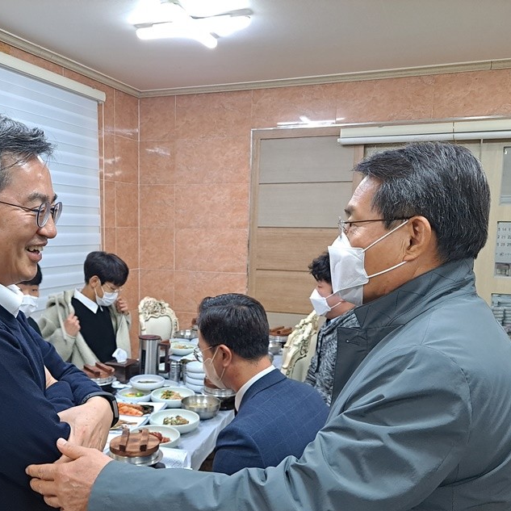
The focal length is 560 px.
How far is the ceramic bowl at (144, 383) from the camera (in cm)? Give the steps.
Edge pixels: (129, 382), (165, 382)
Physical size across the line of sight: about 16.0 cm
Size in the image = 165 - 129 = 36 px
Depth = focal length * physical size / size in the image = 560 * 16.0 / 36 = 248.9 cm
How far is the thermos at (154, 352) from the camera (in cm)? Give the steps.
Edge pixels: (154, 334), (154, 374)
Physical size across the line of sight: about 18.8 cm
Size in the image = 374 - 334 = 40 px
Depth = focal length * physical size / size in the image = 560 * 18.8 / 40 = 263.2 cm
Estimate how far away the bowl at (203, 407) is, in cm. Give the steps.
Edge pixels: (181, 406), (220, 406)
Physical size across the line of sight: about 14.9 cm
Size in the image = 220 - 181 = 39 px
Depth = focal length * physical size / size in the image = 560 * 14.9 / 39 = 213.9 cm
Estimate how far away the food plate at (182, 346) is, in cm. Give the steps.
Edge pixels: (170, 343), (196, 346)
Physical size across the line of sight: about 14.6 cm
Size in the image = sqrt((196 - 170)^2 + (346 - 343)^2) = 26 px
Depth = focal length * physical size / size in the image = 560 * 14.6 / 26 = 314.5 cm
